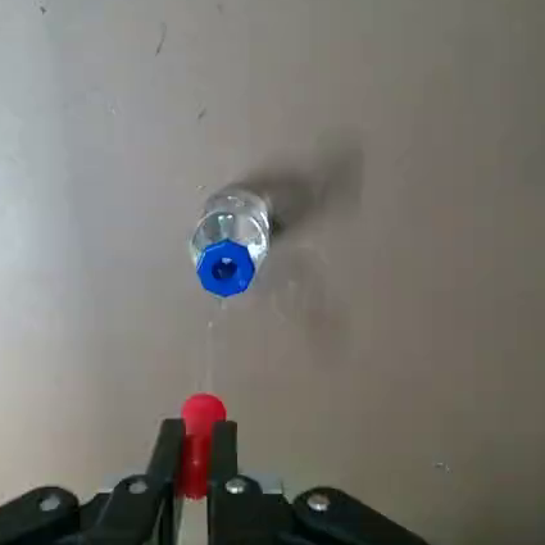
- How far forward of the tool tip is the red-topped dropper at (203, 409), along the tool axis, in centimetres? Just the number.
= 0.8
